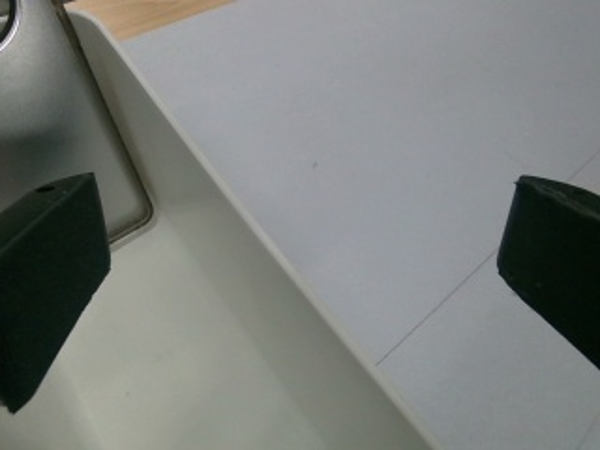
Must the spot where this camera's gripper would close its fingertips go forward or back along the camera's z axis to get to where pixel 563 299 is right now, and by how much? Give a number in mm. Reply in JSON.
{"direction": "back", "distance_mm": 30}

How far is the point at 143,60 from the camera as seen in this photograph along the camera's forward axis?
304 millimetres

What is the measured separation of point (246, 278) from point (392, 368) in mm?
101

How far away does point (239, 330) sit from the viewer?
0.207m

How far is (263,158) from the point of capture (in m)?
0.273

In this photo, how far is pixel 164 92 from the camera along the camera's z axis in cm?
29.1

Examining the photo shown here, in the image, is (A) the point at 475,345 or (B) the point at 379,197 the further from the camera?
(B) the point at 379,197

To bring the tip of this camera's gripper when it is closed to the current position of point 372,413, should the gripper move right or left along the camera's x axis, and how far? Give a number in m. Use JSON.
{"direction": "right", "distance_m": 0.024}

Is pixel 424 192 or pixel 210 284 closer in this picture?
pixel 210 284

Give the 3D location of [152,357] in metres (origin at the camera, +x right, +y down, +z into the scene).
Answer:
(-0.072, 0.065, 0.195)

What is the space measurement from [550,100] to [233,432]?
36.2cm

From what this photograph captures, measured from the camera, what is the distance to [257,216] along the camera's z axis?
0.250 metres

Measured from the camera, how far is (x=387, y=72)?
343 mm

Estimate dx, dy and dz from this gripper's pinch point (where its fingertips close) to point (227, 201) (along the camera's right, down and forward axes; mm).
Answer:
(-24, -4, 32)

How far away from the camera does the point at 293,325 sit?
0.488 feet

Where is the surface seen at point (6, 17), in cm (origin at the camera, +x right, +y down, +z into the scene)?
(-12.6, -8.9, 16.7)

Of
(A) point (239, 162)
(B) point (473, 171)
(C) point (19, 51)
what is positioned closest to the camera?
(C) point (19, 51)

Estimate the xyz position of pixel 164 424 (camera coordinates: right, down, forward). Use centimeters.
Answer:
(-6.2, 9.1, 18.1)

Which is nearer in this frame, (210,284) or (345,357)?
(345,357)

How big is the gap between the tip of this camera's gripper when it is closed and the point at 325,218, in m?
0.150

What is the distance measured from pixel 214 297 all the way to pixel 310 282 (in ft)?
0.179

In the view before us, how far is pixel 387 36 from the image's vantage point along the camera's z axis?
37.1cm

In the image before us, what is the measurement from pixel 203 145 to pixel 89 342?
0.464 ft

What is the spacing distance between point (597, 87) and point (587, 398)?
289mm

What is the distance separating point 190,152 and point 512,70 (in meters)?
0.341

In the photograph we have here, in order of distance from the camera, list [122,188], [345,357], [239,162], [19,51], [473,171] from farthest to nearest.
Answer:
[473,171]
[239,162]
[122,188]
[19,51]
[345,357]

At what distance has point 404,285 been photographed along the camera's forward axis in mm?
241
